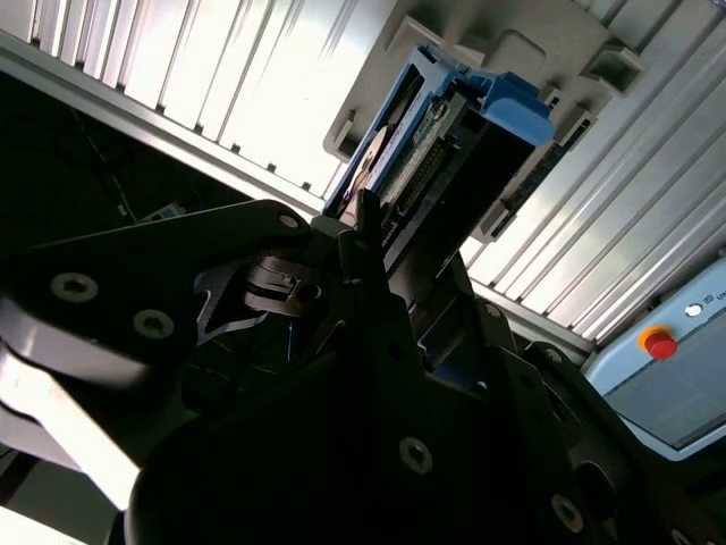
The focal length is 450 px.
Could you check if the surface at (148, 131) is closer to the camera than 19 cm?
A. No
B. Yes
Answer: A
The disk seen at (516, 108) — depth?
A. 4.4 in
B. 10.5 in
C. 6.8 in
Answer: A
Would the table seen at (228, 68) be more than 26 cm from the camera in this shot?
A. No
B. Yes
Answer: B
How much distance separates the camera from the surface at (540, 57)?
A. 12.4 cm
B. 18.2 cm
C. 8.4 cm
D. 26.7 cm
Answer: D
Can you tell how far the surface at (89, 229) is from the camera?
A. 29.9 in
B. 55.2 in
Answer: B
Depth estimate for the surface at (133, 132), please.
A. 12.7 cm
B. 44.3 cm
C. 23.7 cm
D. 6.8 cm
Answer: B
